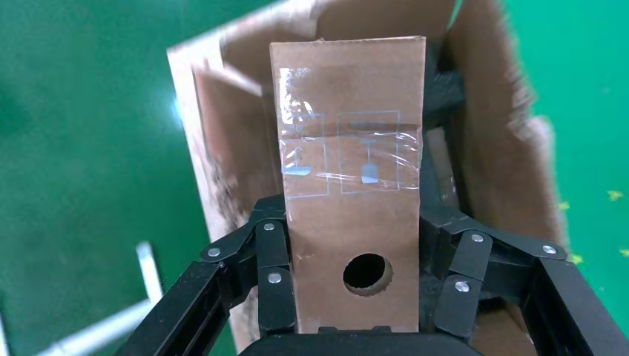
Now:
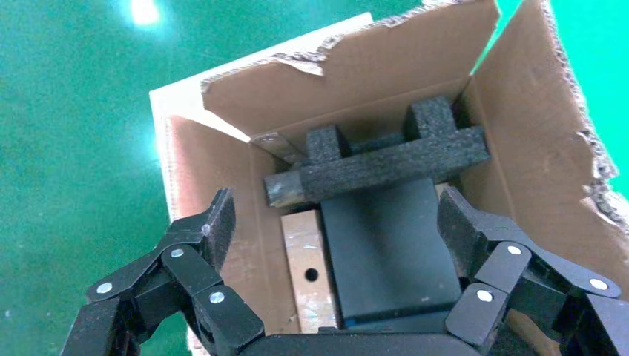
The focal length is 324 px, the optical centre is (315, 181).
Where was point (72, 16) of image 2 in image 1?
out of view
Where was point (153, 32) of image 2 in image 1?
out of view
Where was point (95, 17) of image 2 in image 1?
out of view
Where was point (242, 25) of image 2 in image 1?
out of view
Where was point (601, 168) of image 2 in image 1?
[525, 102]
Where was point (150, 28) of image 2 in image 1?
out of view
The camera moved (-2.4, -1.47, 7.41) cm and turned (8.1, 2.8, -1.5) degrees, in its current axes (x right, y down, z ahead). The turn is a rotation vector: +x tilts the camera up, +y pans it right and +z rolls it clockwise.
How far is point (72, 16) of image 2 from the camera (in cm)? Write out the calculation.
In image 1: out of view, so can't triangulate
Depth ≈ 61.0 cm
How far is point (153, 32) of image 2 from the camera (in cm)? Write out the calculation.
In image 1: out of view, so can't triangulate
Depth ≈ 57.5 cm
